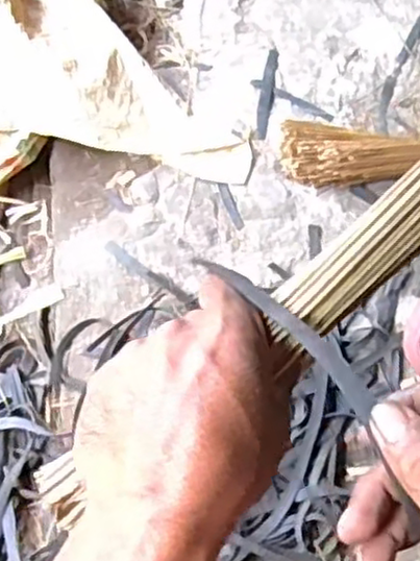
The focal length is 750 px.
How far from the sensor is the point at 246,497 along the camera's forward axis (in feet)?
1.066

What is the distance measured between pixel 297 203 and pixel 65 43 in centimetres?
33.6

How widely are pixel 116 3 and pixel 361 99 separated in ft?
1.223

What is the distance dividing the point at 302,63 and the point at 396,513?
755 millimetres

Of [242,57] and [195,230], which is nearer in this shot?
[195,230]

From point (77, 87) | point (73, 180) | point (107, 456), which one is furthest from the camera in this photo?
point (73, 180)

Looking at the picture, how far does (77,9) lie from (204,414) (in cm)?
72.0

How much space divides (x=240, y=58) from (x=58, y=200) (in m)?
0.300

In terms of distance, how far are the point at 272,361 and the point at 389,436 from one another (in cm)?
6.9

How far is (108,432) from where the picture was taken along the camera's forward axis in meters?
0.335

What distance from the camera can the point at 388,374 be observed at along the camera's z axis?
2.713ft

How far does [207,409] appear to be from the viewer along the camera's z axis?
1.061 ft

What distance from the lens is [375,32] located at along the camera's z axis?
100.8 cm

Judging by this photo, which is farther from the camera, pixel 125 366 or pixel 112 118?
pixel 112 118

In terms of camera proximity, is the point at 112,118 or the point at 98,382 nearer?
the point at 98,382

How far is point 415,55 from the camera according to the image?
3.306 ft

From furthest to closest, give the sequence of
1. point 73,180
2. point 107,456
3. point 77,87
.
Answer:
point 73,180 > point 77,87 > point 107,456

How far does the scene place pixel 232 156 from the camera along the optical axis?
2.997 feet

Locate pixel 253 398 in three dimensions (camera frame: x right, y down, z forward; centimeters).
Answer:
(2.0, 5.2, 33.1)

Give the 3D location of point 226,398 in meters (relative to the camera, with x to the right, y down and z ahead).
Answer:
(0.007, 0.051, 0.325)

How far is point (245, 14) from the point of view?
1.003 meters

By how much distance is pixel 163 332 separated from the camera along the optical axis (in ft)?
1.143

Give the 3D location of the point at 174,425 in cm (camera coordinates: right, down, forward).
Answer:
(-1.5, 6.2, 32.4)
